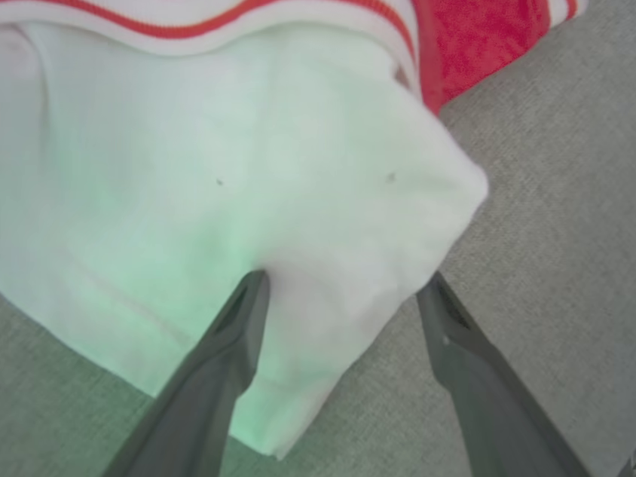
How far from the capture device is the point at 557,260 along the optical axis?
0.130 meters

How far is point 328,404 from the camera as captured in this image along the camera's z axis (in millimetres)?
121

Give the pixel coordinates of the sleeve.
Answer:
[206, 168]

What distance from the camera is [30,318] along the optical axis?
0.364 ft

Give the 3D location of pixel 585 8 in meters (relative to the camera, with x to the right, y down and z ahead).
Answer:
(0.101, -0.087, 0.125)

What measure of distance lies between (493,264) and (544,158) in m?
0.043

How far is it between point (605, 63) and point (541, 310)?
3.84 inches

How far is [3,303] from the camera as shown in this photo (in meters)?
0.111

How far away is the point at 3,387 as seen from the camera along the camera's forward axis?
0.111m

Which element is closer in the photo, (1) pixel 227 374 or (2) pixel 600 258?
(1) pixel 227 374

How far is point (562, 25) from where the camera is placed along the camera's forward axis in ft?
0.409

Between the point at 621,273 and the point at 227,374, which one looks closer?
the point at 227,374

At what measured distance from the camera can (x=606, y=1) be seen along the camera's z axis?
12.6 cm

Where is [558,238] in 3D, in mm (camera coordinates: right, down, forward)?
(88, 0, 129)

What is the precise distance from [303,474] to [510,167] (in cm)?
12.3

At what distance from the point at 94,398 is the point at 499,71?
165 mm

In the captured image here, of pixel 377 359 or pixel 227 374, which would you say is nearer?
pixel 227 374

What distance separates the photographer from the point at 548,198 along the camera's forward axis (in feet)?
0.417
